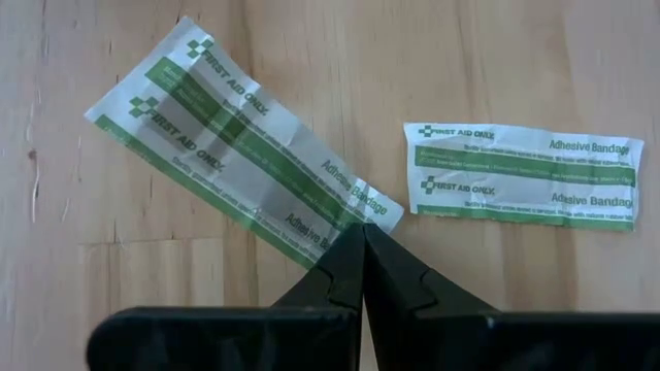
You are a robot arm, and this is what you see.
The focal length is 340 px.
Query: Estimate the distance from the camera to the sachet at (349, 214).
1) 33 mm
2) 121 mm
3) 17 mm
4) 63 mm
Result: 2) 121 mm
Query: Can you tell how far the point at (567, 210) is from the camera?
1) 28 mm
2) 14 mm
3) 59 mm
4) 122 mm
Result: 4) 122 mm
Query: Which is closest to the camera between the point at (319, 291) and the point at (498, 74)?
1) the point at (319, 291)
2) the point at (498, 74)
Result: 1) the point at (319, 291)
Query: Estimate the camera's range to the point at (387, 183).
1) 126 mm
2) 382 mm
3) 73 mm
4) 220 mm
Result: 1) 126 mm
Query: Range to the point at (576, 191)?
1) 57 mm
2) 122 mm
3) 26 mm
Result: 2) 122 mm
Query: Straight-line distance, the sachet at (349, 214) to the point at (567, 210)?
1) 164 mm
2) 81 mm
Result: 2) 81 mm
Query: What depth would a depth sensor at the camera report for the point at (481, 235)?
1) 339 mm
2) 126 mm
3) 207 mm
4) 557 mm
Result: 2) 126 mm
